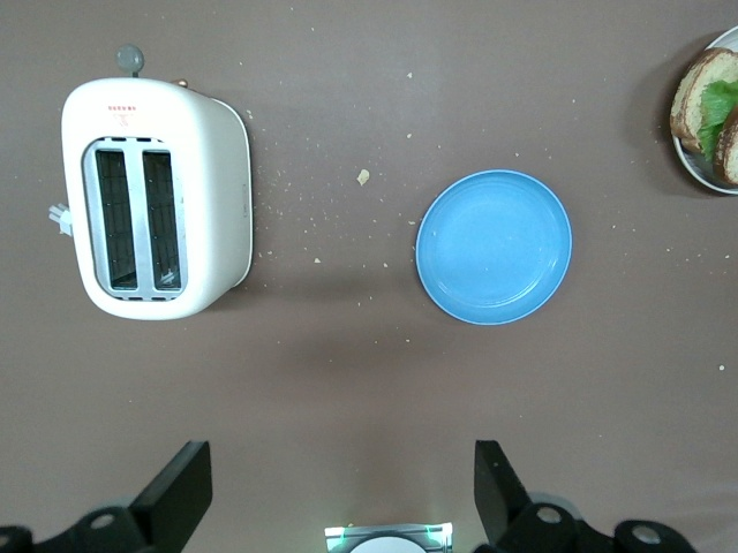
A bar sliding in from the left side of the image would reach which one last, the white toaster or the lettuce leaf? the lettuce leaf
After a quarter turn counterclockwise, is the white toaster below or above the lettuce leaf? below
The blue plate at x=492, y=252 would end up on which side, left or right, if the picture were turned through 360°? right
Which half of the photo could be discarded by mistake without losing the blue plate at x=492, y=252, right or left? left
